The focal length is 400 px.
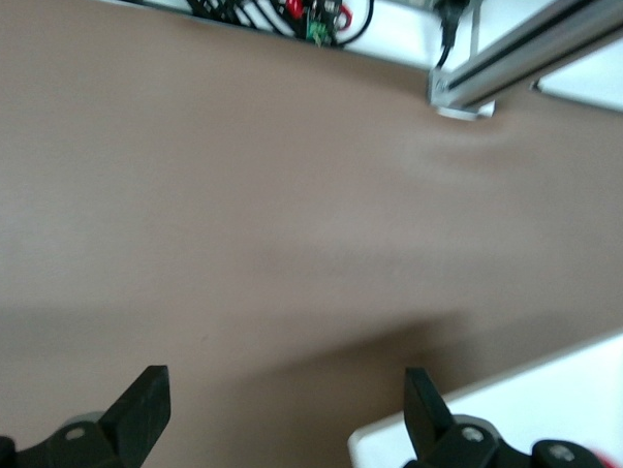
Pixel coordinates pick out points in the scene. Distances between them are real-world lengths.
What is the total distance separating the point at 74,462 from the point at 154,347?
277mm

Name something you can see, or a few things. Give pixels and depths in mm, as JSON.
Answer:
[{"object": "drawer", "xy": [517, 420], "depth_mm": 289}]

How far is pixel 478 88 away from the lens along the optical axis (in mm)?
408

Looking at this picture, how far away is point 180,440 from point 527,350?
0.389 m

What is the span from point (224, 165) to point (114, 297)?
0.153 meters

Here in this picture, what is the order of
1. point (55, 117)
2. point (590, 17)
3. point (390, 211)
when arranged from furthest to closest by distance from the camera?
point (390, 211), point (55, 117), point (590, 17)

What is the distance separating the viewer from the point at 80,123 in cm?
34.7

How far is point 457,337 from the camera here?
439mm

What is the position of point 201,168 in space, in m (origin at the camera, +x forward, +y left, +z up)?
(0.373, 0.102, 0.061)

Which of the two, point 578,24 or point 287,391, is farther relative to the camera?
point 287,391

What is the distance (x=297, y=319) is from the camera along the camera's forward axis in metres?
0.391

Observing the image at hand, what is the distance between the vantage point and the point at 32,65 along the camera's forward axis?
33.9cm

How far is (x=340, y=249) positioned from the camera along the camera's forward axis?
406mm

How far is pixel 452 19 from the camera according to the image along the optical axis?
445mm

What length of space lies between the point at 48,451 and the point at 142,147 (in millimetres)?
304

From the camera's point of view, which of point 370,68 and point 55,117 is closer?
point 55,117

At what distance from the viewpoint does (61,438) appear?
4.07 inches

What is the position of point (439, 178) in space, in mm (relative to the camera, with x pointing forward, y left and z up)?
(441, -141, 61)
